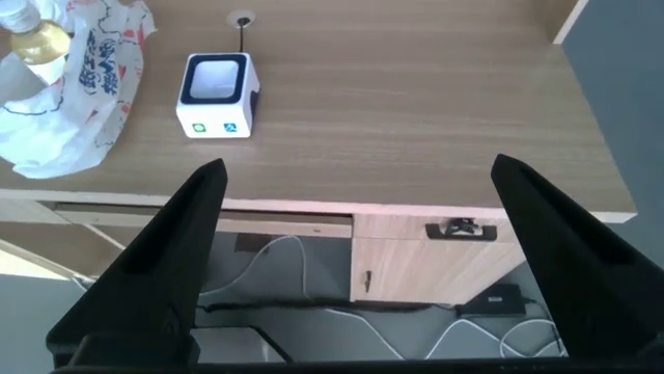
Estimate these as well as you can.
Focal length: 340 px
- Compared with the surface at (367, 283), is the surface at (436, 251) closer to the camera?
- Yes
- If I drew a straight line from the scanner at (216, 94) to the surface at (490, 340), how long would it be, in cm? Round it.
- 103 cm
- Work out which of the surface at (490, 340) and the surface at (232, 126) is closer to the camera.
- The surface at (232, 126)
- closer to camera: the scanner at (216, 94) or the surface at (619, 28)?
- The scanner at (216, 94)
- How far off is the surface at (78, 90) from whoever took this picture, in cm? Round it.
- 40 cm
